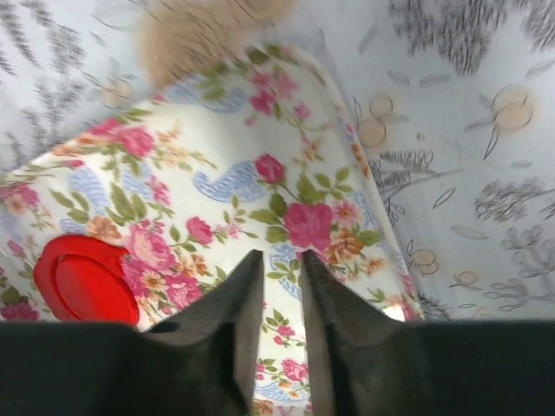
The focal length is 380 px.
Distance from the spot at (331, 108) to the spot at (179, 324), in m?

That's roughly 0.10 meters.

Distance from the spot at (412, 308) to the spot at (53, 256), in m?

That's roughly 0.22 meters.

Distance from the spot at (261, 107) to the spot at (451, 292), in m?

That's roughly 0.12 meters.

